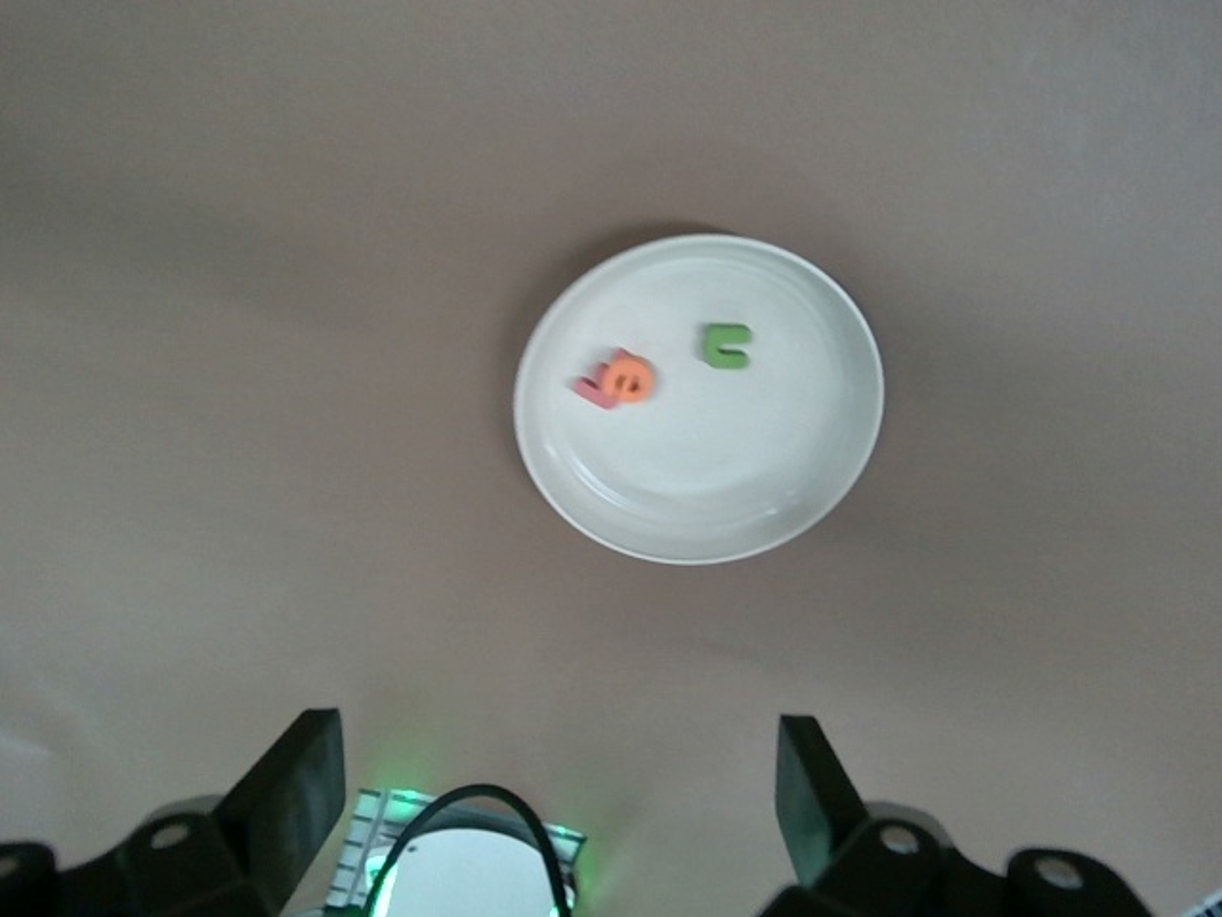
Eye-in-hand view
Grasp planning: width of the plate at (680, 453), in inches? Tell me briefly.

Around 7.8 inches across.

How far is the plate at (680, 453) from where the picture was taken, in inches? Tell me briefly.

I'd estimate 17.3 inches.

